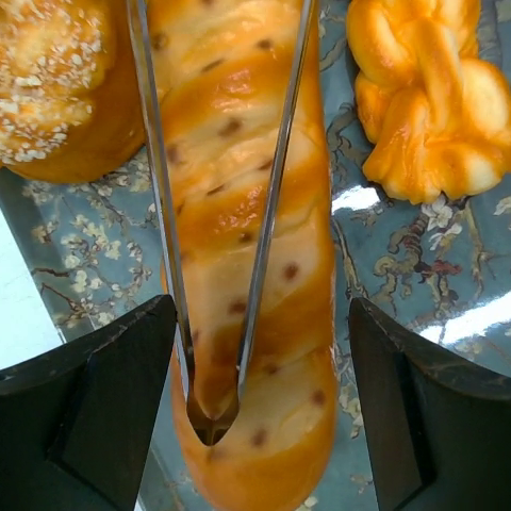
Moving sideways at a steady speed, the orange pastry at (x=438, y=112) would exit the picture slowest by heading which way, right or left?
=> left
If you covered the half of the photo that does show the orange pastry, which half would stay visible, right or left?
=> left
